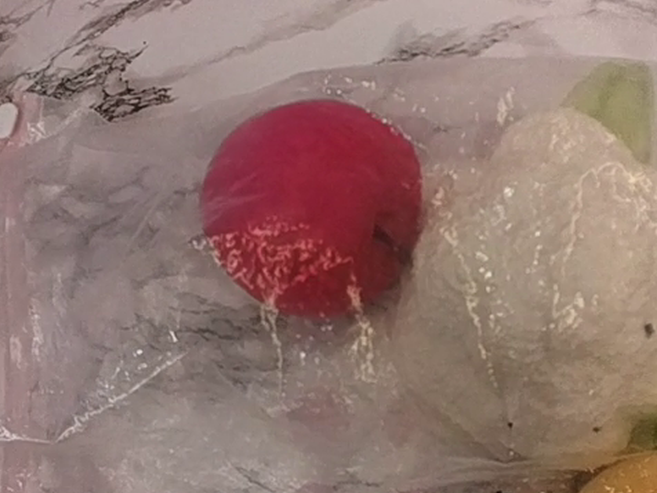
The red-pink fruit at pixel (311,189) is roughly 7.2 cm across.
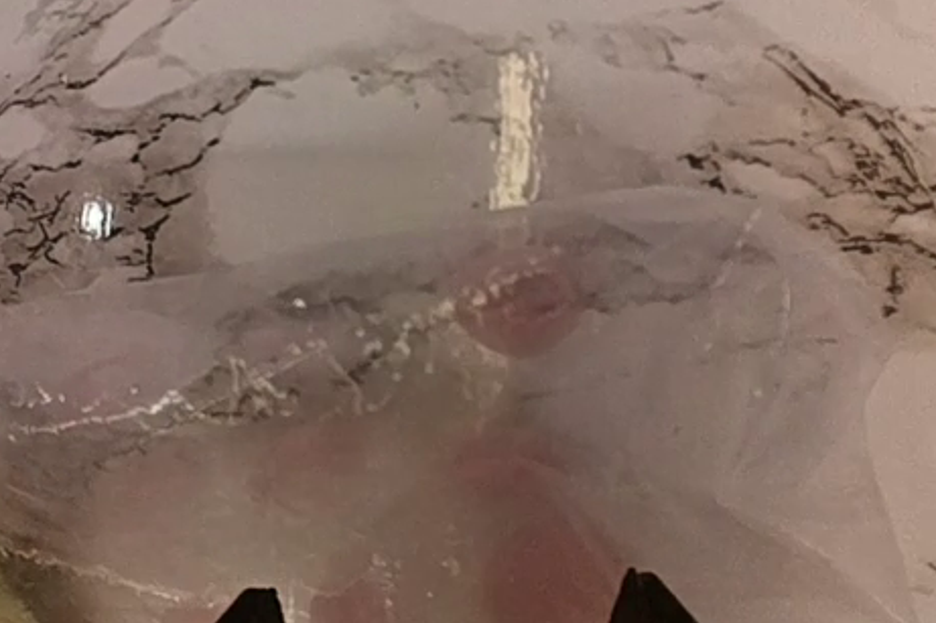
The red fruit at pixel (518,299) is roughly 2.3 cm across.
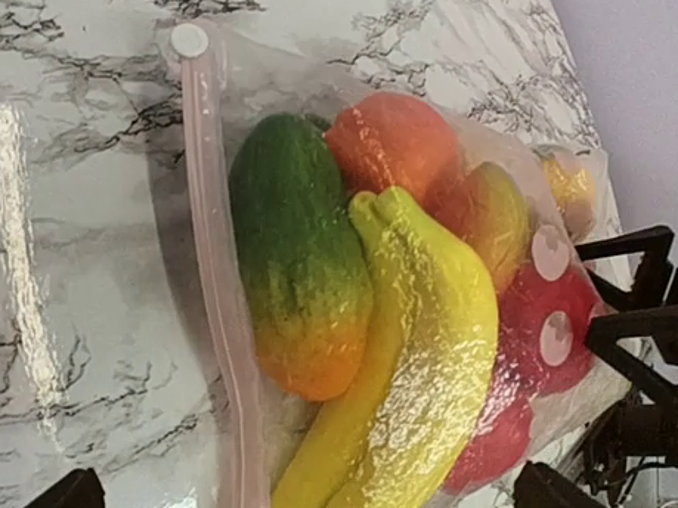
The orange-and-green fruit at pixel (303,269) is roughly 4.8 cm across.
